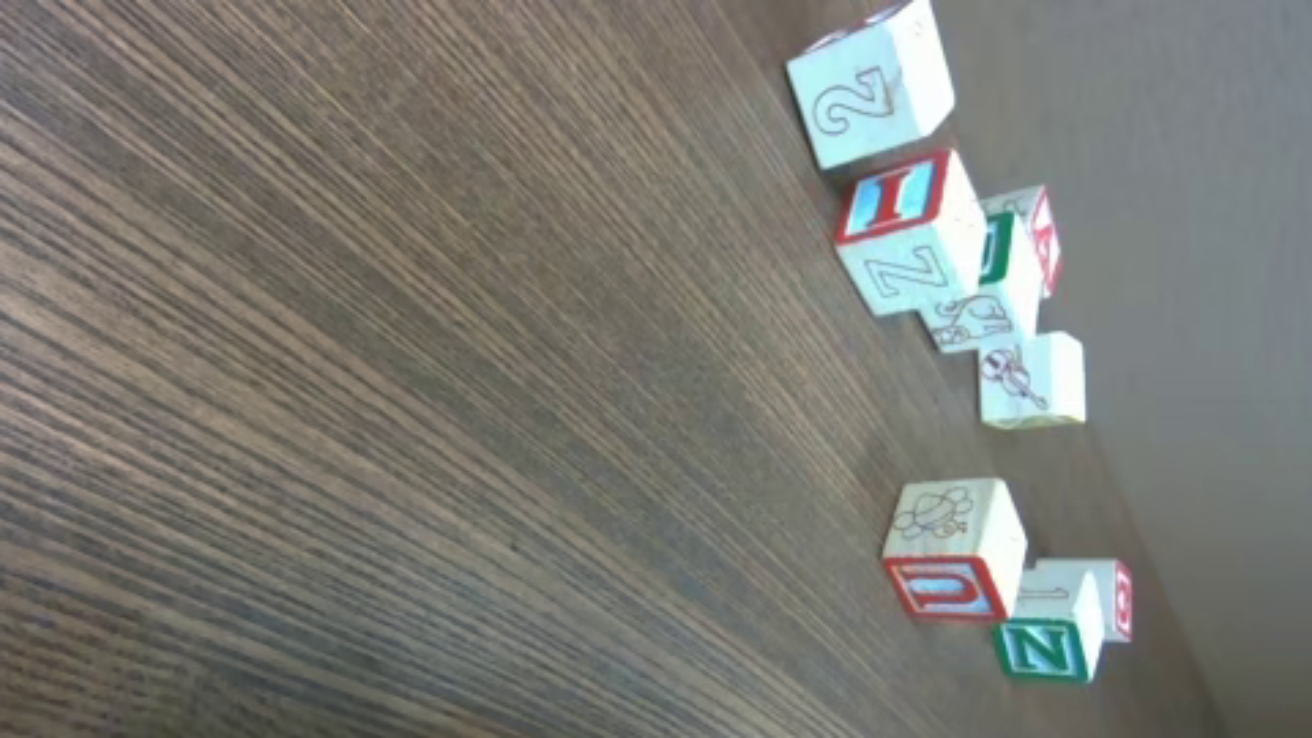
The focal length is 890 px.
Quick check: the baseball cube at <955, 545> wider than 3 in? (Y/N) N
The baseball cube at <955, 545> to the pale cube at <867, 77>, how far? 5.0 in
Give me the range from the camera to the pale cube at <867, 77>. 8.8 in
